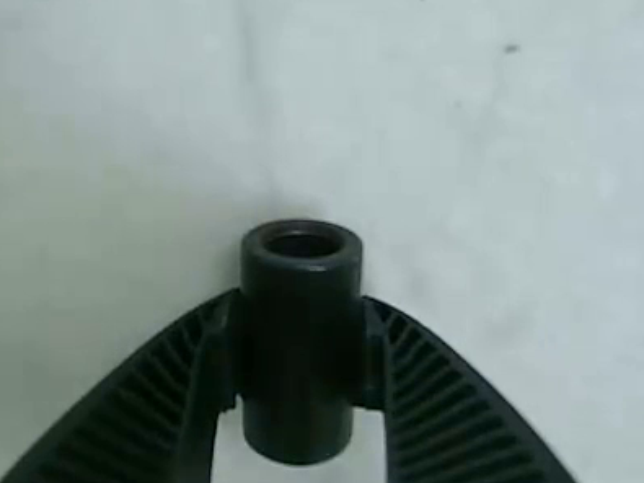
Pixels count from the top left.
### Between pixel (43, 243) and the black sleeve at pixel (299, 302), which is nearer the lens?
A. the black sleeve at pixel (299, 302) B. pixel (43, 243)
A.

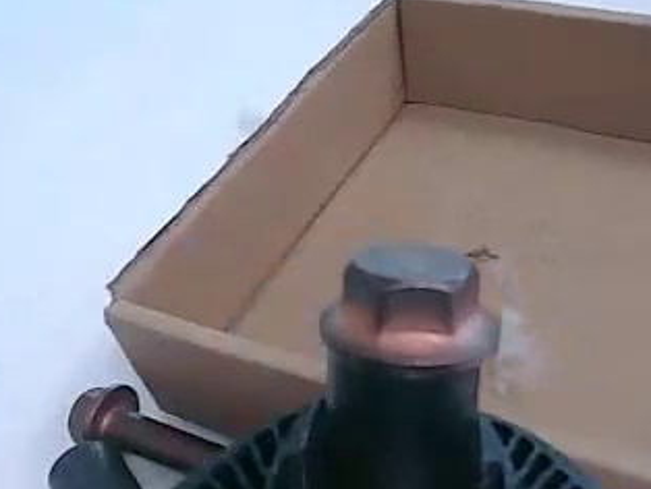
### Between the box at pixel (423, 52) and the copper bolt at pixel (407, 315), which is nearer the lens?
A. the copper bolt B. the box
A.

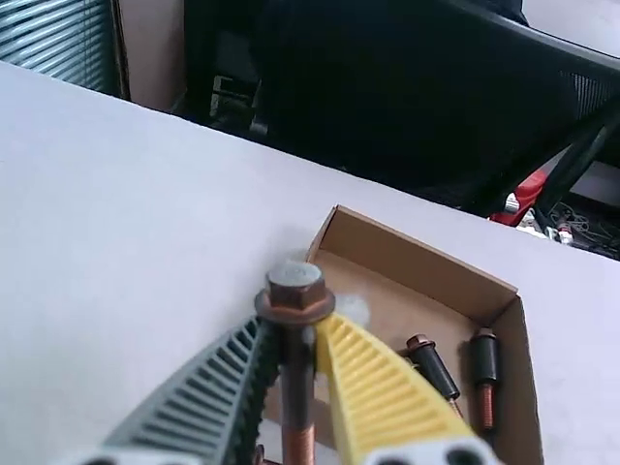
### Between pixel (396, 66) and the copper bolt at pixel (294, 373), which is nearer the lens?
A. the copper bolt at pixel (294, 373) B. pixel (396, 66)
A.

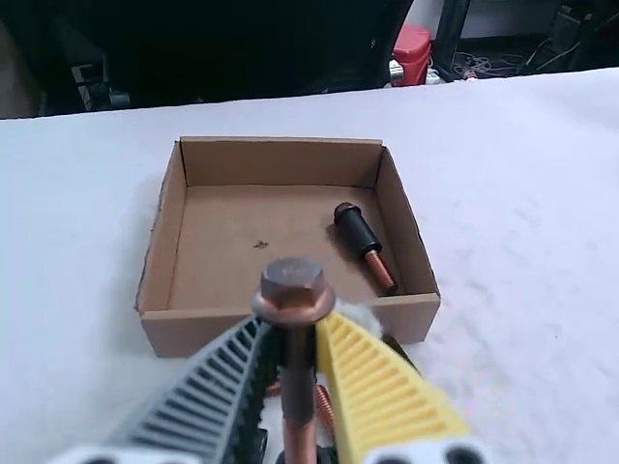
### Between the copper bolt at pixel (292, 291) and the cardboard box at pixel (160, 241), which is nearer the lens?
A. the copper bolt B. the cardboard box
A.

